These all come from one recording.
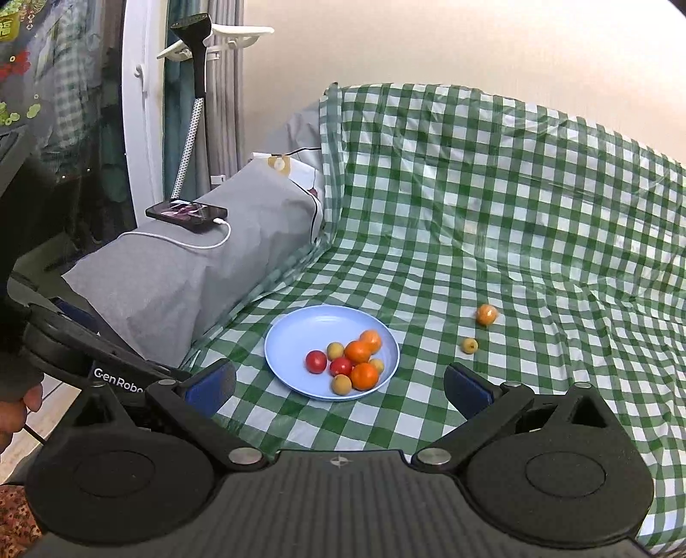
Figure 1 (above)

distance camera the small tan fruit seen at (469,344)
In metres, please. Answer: 0.487 m
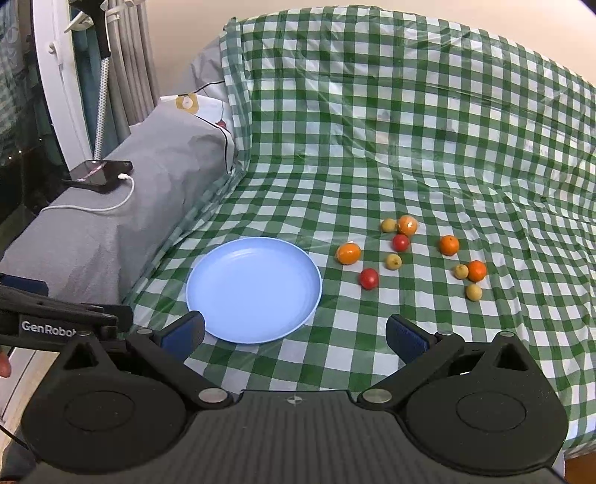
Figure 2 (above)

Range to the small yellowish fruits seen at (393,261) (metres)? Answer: 0.431 m
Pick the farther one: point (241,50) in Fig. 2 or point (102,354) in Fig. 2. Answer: Point (241,50) in Fig. 2
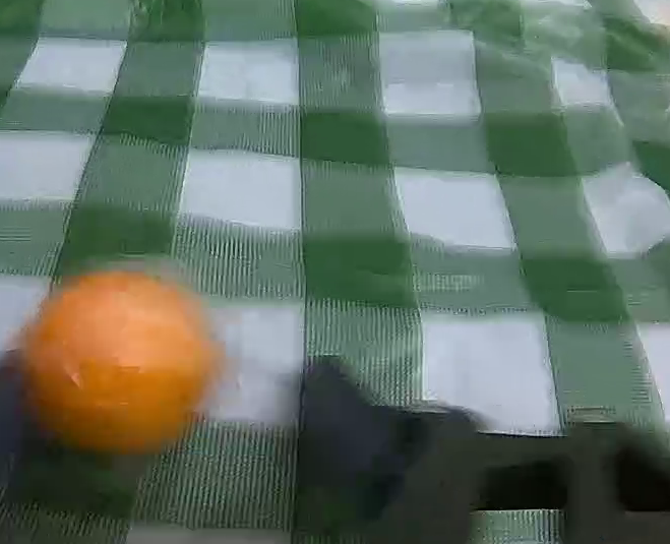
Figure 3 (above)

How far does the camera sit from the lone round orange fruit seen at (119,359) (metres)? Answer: 0.135 m
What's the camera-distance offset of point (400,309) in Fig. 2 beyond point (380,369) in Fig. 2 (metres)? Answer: 0.067 m
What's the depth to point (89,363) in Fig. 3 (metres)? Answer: 0.134 m
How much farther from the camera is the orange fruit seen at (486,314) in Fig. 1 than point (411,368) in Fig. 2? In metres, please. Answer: 0.476 m
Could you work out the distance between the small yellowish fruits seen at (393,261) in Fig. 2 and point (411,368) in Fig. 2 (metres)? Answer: 0.385 m
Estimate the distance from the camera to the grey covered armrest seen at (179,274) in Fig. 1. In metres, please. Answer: 0.412 m
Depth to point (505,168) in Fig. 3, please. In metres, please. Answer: 0.227 m
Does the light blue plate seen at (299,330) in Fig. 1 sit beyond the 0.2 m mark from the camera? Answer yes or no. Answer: Yes
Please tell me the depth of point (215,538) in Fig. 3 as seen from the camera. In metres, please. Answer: 0.142 m
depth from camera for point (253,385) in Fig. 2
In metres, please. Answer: 0.307 m
